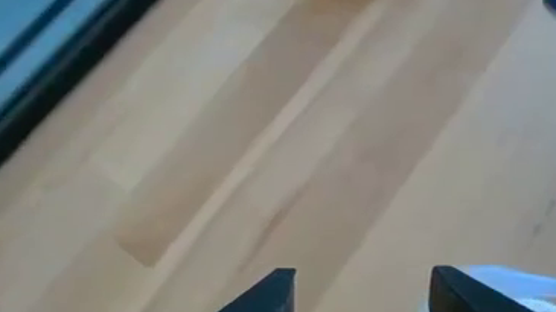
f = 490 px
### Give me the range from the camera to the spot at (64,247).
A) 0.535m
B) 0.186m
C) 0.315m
C) 0.315m

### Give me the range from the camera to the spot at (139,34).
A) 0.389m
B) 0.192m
A) 0.389m

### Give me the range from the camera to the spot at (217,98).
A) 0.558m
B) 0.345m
B) 0.345m

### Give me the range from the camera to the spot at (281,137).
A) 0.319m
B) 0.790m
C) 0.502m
A) 0.319m

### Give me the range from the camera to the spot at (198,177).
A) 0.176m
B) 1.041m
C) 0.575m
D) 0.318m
D) 0.318m

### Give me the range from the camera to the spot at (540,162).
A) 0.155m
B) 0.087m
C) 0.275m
C) 0.275m

